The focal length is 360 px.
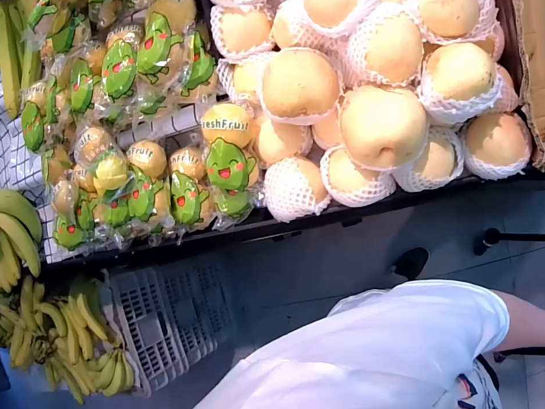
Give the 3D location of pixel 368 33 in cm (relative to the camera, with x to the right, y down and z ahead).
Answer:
(9.6, -19.0, 35.0)

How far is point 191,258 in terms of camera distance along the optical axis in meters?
1.518

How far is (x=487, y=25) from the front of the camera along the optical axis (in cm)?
33.3

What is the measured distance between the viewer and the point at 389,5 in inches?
13.48

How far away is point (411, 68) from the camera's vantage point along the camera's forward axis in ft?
1.170

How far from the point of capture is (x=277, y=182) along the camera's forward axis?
1.598 ft

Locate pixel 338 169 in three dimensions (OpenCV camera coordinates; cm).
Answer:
(8.6, -4.6, 46.1)

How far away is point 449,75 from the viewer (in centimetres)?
33.3

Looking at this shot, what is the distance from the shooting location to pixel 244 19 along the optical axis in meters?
0.433

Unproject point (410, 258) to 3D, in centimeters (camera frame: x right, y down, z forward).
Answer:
(55.7, 22.8, 137.1)

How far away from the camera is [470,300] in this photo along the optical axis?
288 mm

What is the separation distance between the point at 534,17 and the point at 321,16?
1.142 ft

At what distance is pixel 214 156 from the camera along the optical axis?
46.9cm

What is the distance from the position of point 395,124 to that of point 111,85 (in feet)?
1.294
